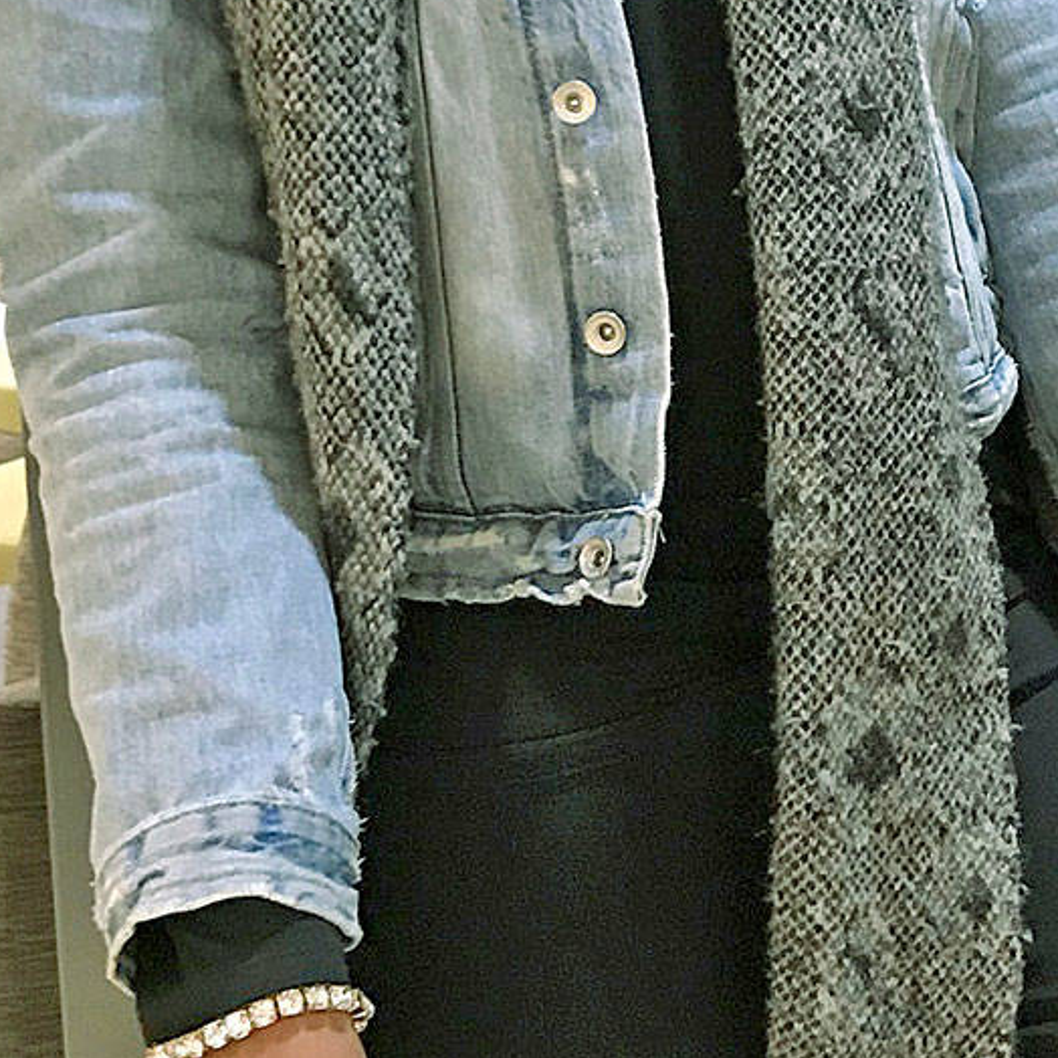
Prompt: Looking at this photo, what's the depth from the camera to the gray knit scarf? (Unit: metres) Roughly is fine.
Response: ~1.15 metres.

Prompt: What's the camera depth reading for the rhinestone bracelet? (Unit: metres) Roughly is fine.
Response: ~1.05 metres.

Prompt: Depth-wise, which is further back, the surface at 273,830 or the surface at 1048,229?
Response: The surface at 1048,229.

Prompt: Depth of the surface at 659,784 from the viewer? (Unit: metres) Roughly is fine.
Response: ~1.16 metres.

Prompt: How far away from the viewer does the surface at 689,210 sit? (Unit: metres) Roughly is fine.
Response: ~1.19 metres.

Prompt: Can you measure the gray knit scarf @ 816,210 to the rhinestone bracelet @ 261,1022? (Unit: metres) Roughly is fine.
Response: ~0.32 metres.

